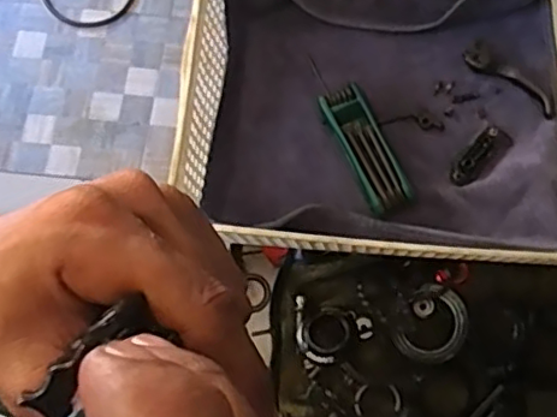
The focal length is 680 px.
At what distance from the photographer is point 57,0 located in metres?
1.578

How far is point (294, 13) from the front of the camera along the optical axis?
0.564 meters

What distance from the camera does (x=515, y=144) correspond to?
51.4 cm

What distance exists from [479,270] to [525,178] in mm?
85

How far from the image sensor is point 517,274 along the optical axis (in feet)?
1.712

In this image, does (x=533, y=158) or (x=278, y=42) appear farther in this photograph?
(x=278, y=42)

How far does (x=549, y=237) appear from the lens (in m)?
0.476

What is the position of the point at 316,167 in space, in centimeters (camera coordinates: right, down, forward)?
(3.1, -3.2, 53.0)

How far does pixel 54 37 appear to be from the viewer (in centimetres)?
156.5

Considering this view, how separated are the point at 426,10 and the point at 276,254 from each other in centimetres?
23.8

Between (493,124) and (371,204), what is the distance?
122 millimetres

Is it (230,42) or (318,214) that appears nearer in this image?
(318,214)

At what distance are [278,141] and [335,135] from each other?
4.6cm

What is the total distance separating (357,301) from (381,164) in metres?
0.110

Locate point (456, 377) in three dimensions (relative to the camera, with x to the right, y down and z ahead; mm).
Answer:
(137, 130, 513)

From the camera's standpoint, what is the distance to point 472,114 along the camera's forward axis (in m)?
0.529

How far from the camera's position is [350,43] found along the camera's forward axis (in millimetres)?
553

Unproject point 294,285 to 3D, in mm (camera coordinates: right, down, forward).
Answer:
(14, 60, 538)

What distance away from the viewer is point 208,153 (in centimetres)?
52.3

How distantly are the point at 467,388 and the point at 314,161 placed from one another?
21.0 cm
